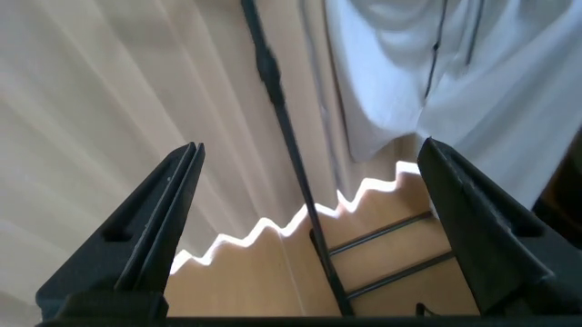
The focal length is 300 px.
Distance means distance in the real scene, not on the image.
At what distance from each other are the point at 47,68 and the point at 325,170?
0.77 meters

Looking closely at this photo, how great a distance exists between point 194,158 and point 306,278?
100.0 centimetres

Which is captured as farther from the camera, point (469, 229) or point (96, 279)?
point (469, 229)

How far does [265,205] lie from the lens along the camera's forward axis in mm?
1106

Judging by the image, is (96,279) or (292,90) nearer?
(96,279)

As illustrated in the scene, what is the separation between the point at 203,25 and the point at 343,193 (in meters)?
0.77

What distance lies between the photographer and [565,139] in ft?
1.35

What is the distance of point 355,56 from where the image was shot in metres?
0.60

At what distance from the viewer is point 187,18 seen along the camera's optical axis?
0.60 metres

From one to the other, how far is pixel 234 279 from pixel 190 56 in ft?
2.62

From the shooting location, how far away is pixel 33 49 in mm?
595

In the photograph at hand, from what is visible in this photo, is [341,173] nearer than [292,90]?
No

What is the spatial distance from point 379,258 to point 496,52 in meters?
0.79

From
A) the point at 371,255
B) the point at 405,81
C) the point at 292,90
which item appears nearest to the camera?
the point at 405,81

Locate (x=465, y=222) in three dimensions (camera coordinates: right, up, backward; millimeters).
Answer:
(72, -23, -117)

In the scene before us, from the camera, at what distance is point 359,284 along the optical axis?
978mm

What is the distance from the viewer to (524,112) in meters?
0.41

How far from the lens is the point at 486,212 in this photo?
0.346 ft

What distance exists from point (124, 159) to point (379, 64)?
2.291ft

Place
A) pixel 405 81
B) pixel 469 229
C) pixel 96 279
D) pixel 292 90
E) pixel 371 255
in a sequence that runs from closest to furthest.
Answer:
1. pixel 96 279
2. pixel 469 229
3. pixel 405 81
4. pixel 292 90
5. pixel 371 255

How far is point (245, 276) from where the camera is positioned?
3.611 ft

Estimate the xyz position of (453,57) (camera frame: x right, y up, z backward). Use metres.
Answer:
(0.259, 0.162, -0.448)

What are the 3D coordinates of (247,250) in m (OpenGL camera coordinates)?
(-0.142, -0.339, -1.168)
